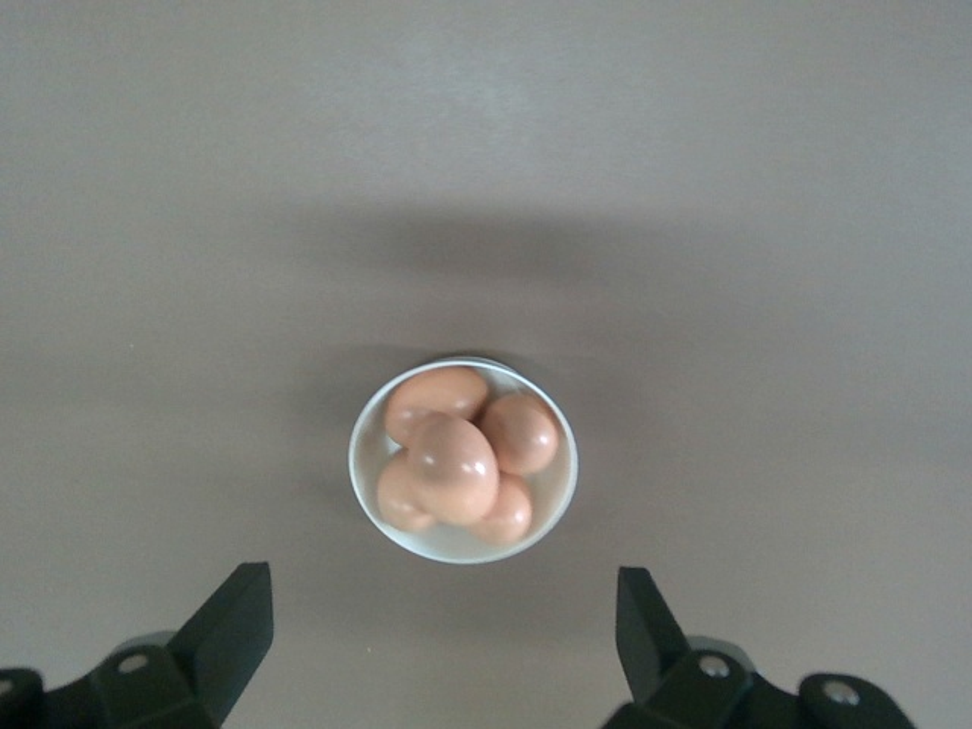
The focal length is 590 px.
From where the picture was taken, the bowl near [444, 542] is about 0.335 m away.
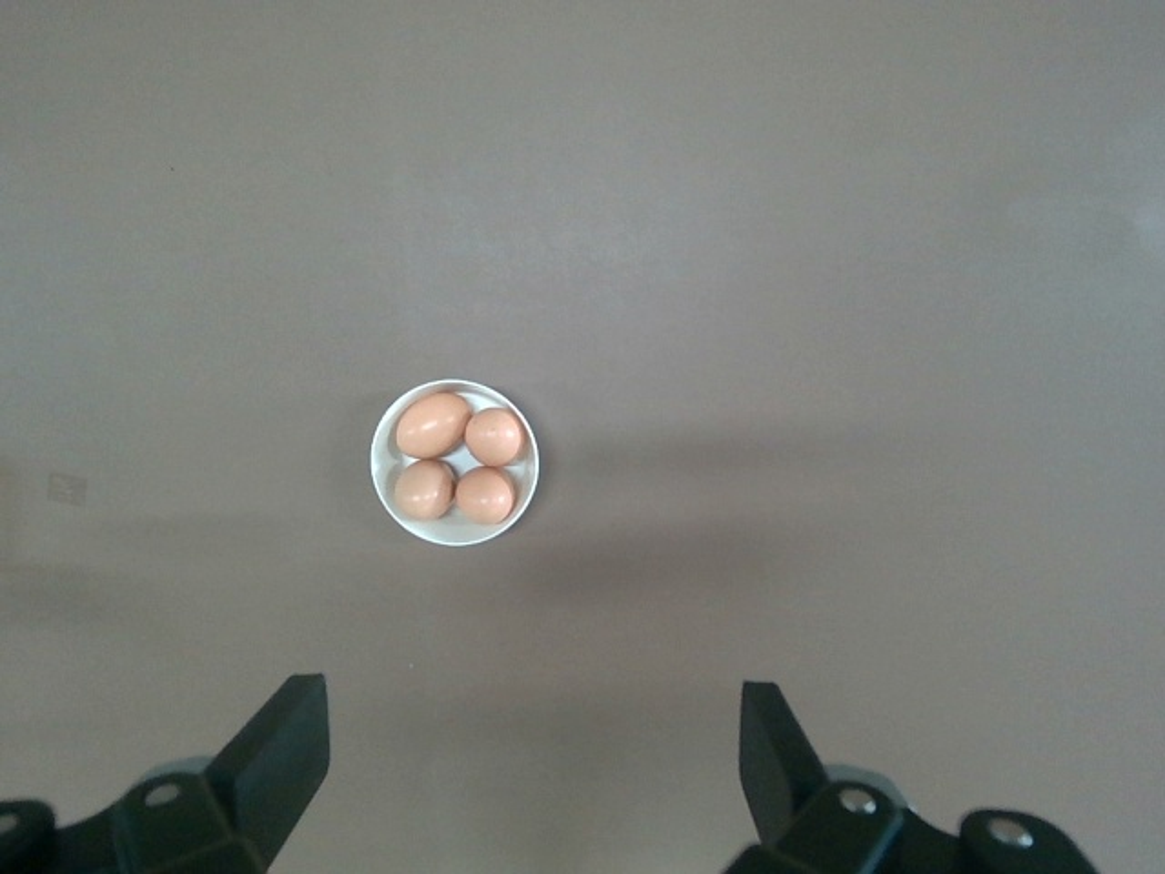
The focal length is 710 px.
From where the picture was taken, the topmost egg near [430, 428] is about 0.505 m away.
